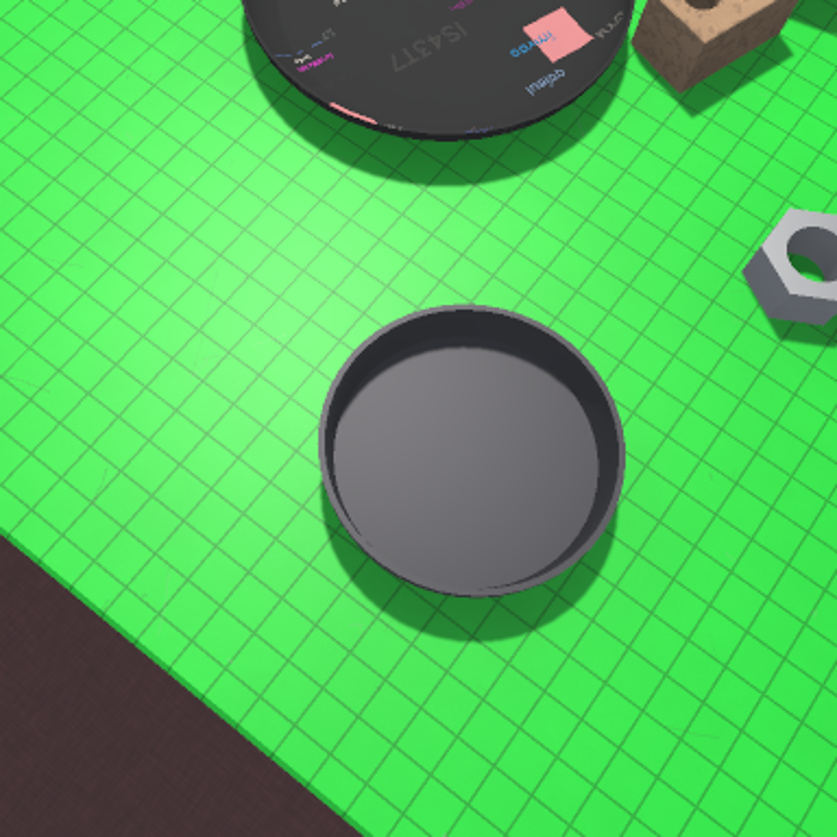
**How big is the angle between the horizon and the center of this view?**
69°

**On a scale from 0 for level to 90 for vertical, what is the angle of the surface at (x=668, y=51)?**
90°

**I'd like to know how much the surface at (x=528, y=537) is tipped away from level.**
0°

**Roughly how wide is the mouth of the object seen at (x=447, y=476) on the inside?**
4.1 inches

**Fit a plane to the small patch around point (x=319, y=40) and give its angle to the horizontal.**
0°

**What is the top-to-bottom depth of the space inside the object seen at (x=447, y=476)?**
0.7 inches

